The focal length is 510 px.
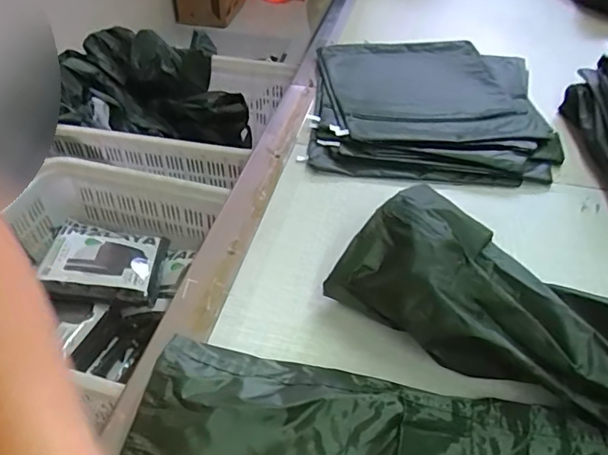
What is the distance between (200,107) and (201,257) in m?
1.345

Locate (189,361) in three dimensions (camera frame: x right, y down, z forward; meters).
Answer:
(-0.088, 0.104, 0.393)

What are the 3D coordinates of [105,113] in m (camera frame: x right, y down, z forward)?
(-0.621, -0.355, 1.590)

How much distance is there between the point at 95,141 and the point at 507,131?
1.193m

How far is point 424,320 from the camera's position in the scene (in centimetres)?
39.4

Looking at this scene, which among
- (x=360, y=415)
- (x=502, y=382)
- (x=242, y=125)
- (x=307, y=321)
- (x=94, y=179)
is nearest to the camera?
(x=360, y=415)

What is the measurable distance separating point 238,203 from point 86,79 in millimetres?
1316

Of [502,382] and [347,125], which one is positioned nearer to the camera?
[502,382]

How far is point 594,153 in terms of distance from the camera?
667mm

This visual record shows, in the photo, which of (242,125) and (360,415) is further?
(242,125)

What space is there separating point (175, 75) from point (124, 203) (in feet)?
1.932

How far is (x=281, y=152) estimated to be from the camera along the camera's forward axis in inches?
26.17

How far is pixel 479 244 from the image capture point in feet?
1.501

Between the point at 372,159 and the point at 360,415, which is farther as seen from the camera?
the point at 372,159

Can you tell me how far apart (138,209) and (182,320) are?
0.968 metres

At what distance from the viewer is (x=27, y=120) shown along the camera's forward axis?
4.794ft

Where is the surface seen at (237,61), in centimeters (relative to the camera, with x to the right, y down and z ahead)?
(-23.6, -59.0, 181.1)

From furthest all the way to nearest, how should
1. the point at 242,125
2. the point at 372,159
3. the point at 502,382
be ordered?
the point at 242,125 > the point at 372,159 > the point at 502,382

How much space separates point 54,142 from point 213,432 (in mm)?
1402

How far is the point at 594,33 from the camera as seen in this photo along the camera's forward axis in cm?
109.0

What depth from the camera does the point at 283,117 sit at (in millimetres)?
748

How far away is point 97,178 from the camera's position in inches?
52.16

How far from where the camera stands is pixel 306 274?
1.670 feet
